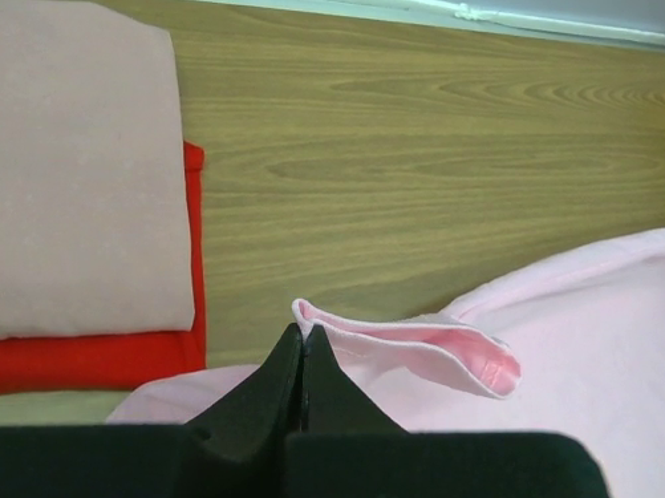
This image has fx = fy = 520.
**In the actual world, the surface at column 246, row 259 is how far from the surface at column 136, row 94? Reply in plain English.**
It comes to 11.6 cm.

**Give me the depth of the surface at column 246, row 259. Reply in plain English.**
Estimated at 32.5 cm.

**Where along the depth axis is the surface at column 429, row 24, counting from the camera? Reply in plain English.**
46.2 cm, roughly.

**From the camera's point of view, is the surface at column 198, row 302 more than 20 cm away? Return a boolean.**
true

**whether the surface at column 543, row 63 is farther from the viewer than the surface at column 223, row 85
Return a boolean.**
true

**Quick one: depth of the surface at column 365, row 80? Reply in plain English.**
Roughly 41.3 cm from the viewpoint.

